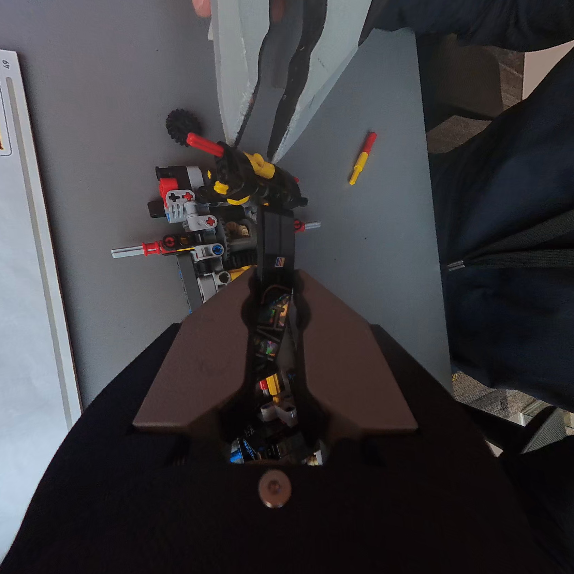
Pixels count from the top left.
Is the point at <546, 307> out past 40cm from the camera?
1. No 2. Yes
1.
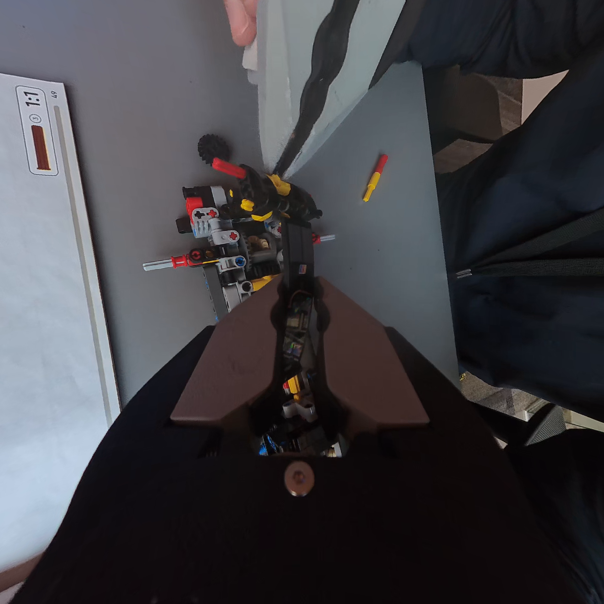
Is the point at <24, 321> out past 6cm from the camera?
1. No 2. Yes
2.
